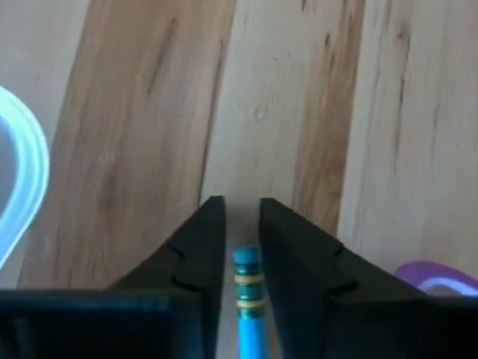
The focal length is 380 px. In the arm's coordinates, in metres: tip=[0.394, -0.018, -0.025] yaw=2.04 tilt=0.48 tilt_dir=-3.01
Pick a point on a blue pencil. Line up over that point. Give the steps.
Blue pencil: pixel (245, 288)
Spot straight below the gripper: (242, 218)
Offset right in the image ~ -0.001 m
Offset up in the image ~ -0.021 m
Image right, in the arm's axes = (cos(yaw), sin(yaw)) = (cos(2.04), sin(2.04)) = (-0.452, 0.892)
Image up, in the arm's axes = (-sin(yaw), cos(yaw)) = (-0.892, -0.452)
Move = offset right * image right + offset up * image up = -0.001 * (-0.452, 0.892) + (-0.021) * (-0.892, -0.452) = (0.019, 0.009) m
Target = tip + move = (0.394, -0.018) + (0.019, 0.009) = (0.413, -0.009) m
Distance to move = sqrt(0.019**2 + 0.009**2) = 0.021 m
Lined up already (within 0.02 m)? 0.021 >= 0.02, so no
